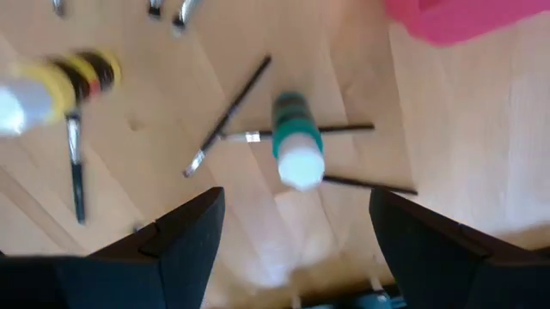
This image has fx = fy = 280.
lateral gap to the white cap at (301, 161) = right: 0.5 cm
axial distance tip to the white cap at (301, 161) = 5.3 cm
